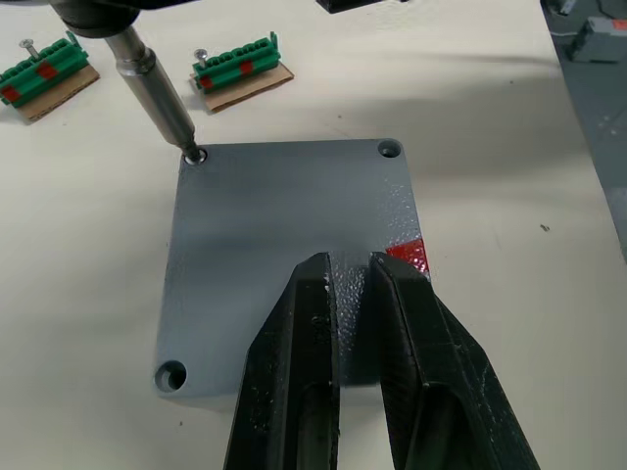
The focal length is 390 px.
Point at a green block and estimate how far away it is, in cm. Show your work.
Location: (251, 59)
Opposite edges: (195, 81), (278, 47)
Span in pixels = sqrt((278 - 195)**2 + (81 - 47)**2) = 90 px
Physical span ~ 4.8 cm
Distance = focal length * physical span / span in pixels = 390 * 4.8 / 90 = 20.8 cm
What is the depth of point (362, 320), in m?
0.09
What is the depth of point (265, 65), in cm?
20.9
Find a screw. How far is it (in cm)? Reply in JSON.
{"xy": [26, 43], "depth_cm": 19.7}
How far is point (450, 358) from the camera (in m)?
0.06
